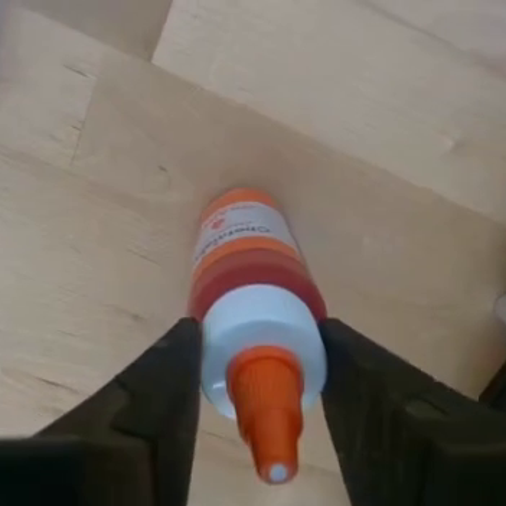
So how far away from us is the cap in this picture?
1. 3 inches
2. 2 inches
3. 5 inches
1
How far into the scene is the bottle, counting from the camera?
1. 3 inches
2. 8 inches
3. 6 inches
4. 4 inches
4
